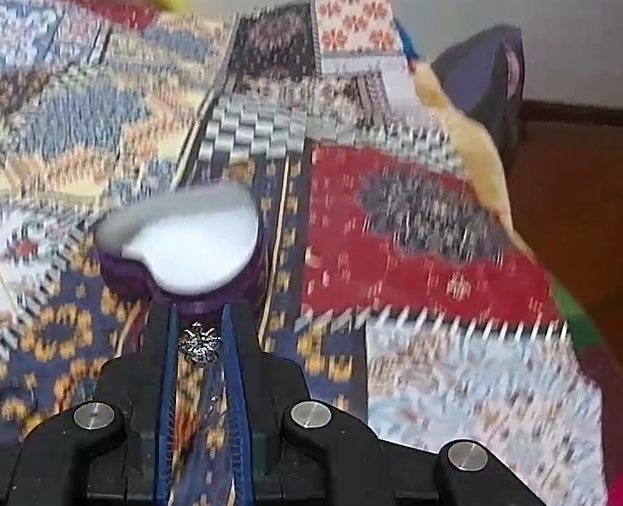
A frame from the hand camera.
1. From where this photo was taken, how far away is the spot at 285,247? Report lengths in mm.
Close to 314 millimetres.
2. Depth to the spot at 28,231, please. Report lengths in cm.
Estimated at 32.2 centimetres.
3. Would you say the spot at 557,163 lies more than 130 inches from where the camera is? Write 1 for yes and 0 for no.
0
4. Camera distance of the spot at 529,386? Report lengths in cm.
It's about 22.6 centimetres away.
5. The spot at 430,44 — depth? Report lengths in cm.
Approximately 154.5 centimetres.
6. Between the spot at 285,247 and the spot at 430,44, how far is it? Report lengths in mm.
Close to 1461 millimetres.
